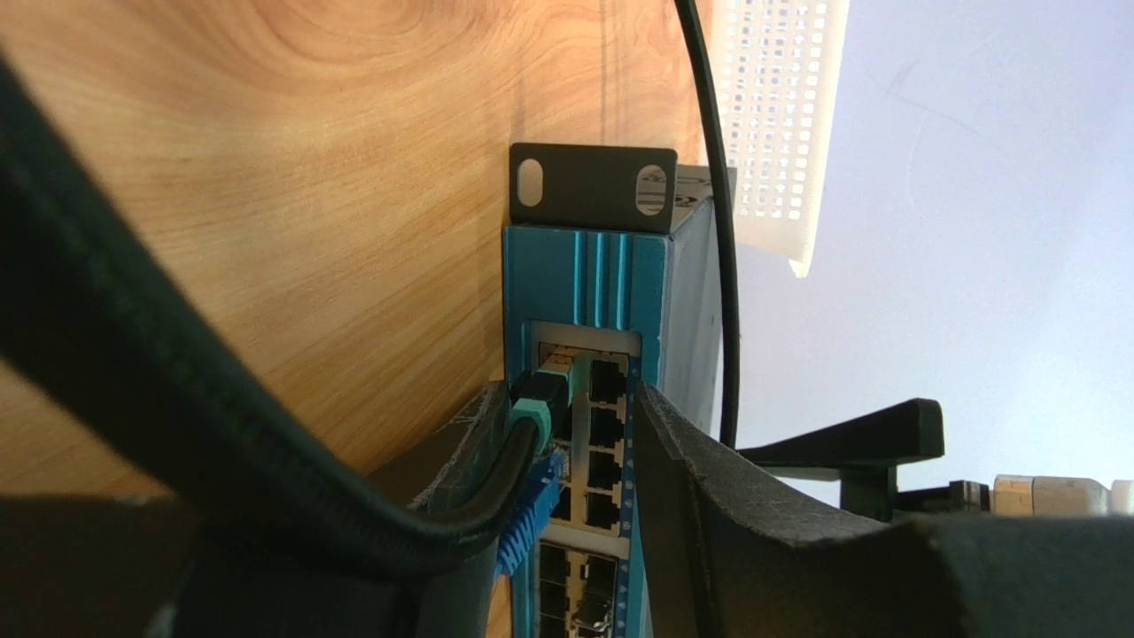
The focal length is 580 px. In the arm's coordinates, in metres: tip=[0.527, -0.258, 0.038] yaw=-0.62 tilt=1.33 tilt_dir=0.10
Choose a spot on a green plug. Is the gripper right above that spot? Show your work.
Green plug: at (539, 396)
Where the gripper would land: (569, 397)
Error right in the image: about -0.013 m
Error up in the image: about 0.004 m
Image right, in the arm's axes = (cos(yaw), sin(yaw)) = (cos(-0.62), sin(-0.62)) = (0.814, -0.581)
Image up, in the arm's axes = (-sin(yaw), cos(yaw)) = (0.581, 0.814)
Move = error right * image right + error up * image up = -0.013 * (0.814, -0.581) + 0.004 * (0.581, 0.814) = (-0.008, 0.011) m
Goal = tip + move = (0.527, -0.258) + (-0.008, 0.011) = (0.519, -0.247) m
Distance to move = sqrt((-0.008)^2 + 0.011^2) = 0.014 m
Lined up (within 0.02 m)? 0.014 < 0.02, so yes
